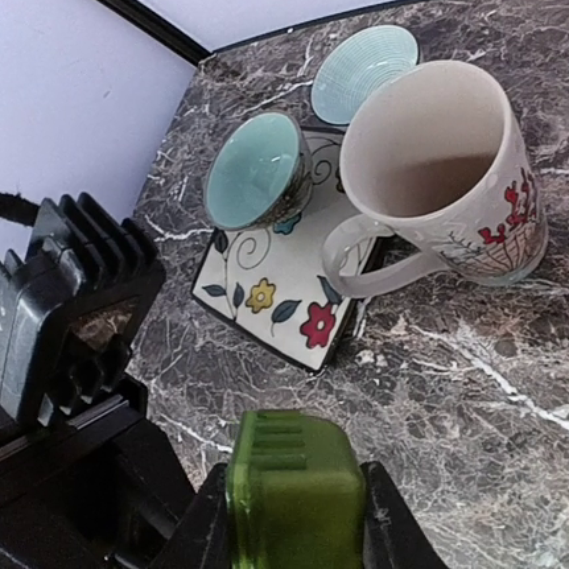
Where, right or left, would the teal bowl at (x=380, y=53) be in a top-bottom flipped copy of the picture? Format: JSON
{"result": "right"}

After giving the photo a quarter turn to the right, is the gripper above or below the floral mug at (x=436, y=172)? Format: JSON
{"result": "above"}

